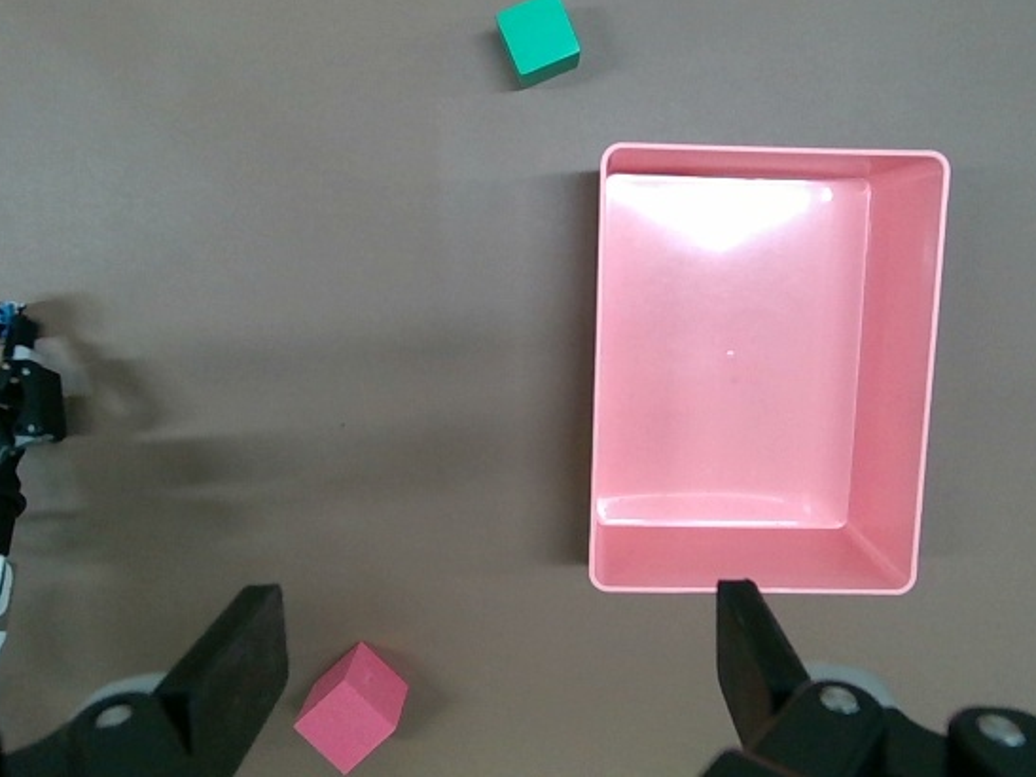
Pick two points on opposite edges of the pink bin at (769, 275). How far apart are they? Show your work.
True size ≈ 25.5 cm
Edge pixels: (597, 366), (930, 376)
Size in the image = sqrt((930 - 597)^2 + (376 - 366)^2) = 333 px
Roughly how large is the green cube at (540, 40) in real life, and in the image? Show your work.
True size ≈ 5.6 cm
Edge pixels: (525, 2), (553, 74)
Size in the image = sqrt((553 - 525)^2 + (74 - 2)^2) = 77 px
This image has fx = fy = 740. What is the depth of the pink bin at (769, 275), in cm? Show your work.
Distance = focal length * true size / size in the image = 740 * 25.5 / 333 = 56.7 cm
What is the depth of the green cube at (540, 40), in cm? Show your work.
Distance = focal length * true size / size in the image = 740 * 5.6 / 77 = 53.8 cm
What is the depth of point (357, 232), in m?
0.61
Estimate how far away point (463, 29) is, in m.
0.59
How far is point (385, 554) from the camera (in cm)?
64.0
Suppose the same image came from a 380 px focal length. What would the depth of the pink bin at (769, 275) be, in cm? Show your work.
Distance = focal length * true size / size in the image = 380 * 25.5 / 333 = 29.1 cm
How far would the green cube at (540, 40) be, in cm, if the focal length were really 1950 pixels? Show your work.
Distance = focal length * true size / size in the image = 1950 * 5.6 / 77 = 141.8 cm
